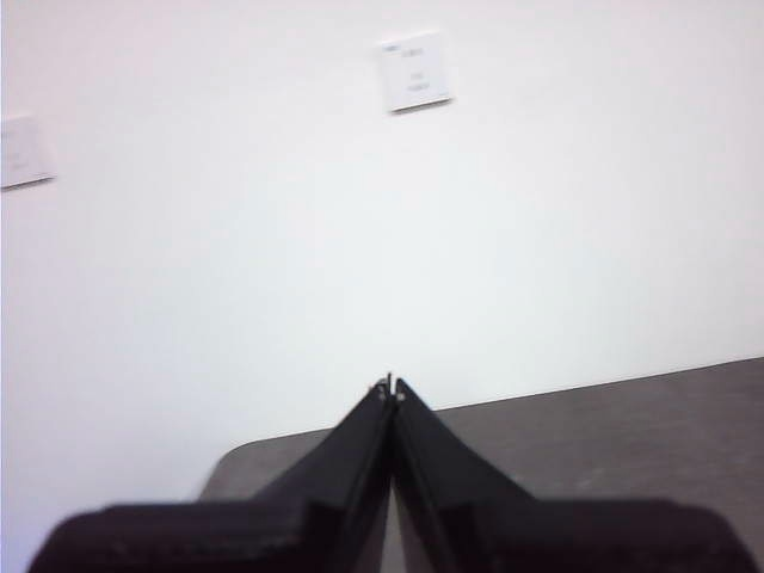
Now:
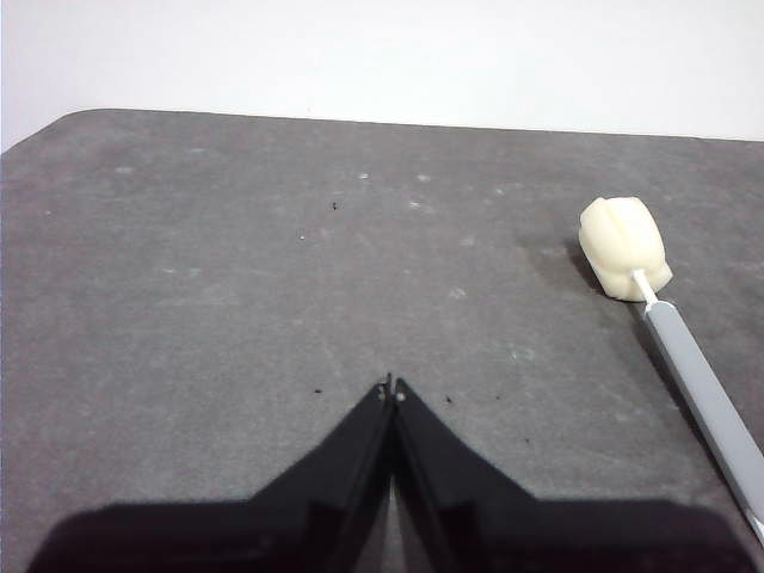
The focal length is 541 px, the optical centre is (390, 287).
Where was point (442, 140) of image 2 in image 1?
[521, 418]
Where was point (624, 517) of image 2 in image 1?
on the gripper
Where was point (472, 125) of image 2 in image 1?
[543, 391]
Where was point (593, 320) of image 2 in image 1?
out of view
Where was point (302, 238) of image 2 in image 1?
out of view
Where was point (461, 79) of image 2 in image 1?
[524, 360]
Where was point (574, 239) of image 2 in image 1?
hidden
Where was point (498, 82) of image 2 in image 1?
[557, 356]
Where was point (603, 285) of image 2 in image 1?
out of view
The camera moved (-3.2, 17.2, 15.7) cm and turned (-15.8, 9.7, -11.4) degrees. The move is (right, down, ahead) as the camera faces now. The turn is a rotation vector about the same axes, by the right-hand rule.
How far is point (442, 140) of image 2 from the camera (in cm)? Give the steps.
In image 1: (521, 418)
Lens distortion: small
Without the rotation = (521, 418) rotated by (15.8, -9.7, 11.4) degrees = (412, 279)
Shift in y = 279 - 140 = 139 px
Pixels from centre = 279 - 287 = -8 px
Depth = (focal length * move down - pixels from centre * move ahead) / shift = (541 * 17.2 - (-8) * 15.7) / 139 = (9305.2 - (-125.6)) / 139 = 9430.8 / 139 = 67.8 cm
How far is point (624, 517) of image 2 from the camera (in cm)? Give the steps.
In image 1: it moves with the camera, so can't triangulate
Estimated depth ~ 5.5 cm
